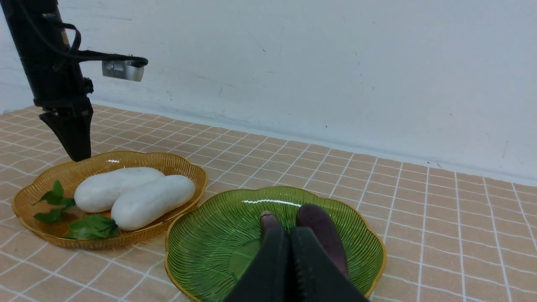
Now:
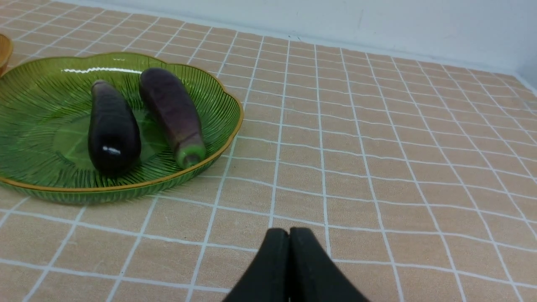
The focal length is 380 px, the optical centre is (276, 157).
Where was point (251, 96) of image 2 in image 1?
[391, 229]
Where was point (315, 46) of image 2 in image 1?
[456, 174]
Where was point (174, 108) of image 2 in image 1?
[325, 245]
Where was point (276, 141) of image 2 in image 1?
[416, 282]
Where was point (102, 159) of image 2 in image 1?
hidden
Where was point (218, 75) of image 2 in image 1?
[359, 204]
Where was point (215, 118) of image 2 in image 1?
[358, 254]
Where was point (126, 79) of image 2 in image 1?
[285, 208]
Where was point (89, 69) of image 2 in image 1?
[258, 200]
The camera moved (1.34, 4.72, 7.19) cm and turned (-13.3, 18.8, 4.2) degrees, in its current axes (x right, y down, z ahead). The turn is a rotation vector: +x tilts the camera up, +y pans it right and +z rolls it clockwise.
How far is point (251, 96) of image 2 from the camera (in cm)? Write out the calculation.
Match in image 1: (391, 229)
Lens distortion: small
Without the rotation = (391, 229) rotated by (13.3, -18.8, -4.2) degrees = (263, 134)
Disparity in y = 134 − 96 = 38 px
Pixels from centre = 134 − 157 = -23 px
Depth = (focal length × move down − pixels from centre × move ahead) ÷ disparity = (380 × 4.72 − (-23) × 7.19) ÷ 38 = (1793.6 − (-165.37)) ÷ 38 = 1958.97 ÷ 38 = 51.6 cm
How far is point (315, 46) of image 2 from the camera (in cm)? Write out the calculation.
Match in image 1: (456, 174)
Lens distortion: small
Without the rotation = (456, 174) rotated by (13.3, -18.8, -4.2) degrees = (319, 79)
Disparity in y = 79 − 46 = 33 px
Pixels from centre = 79 − 157 = -78 px
Depth = (focal length × move down − pixels from centre × move ahead) ÷ disparity = (380 × 4.72 − (-78) × 7.19) ÷ 33 = (1793.6 − (-560.82)) ÷ 33 = 2354.42 ÷ 33 = 71.3 cm
